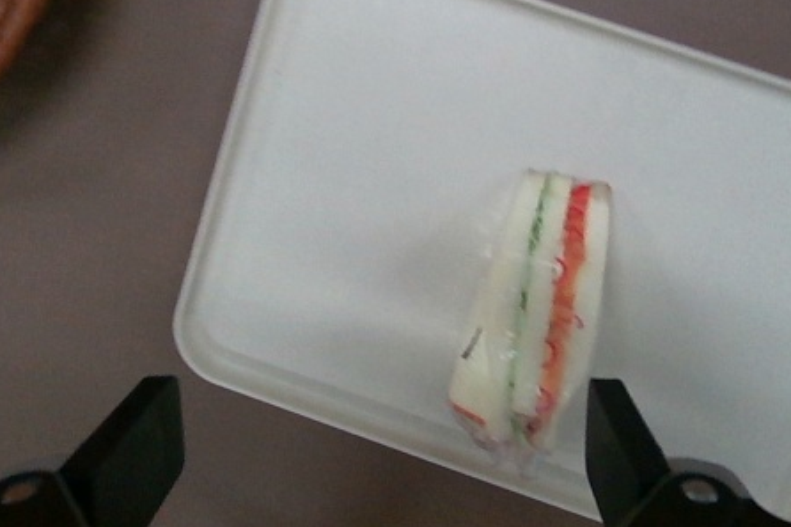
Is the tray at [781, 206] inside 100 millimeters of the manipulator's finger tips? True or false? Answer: false
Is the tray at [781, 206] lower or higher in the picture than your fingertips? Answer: higher
